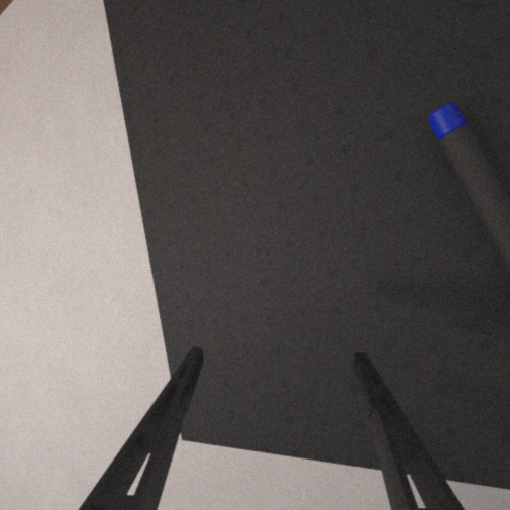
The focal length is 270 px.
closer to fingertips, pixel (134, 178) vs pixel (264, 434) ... pixel (264, 434)
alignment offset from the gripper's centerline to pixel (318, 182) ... 0.024 m to the right, 0.064 m up
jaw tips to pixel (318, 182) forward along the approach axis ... 0.081 m
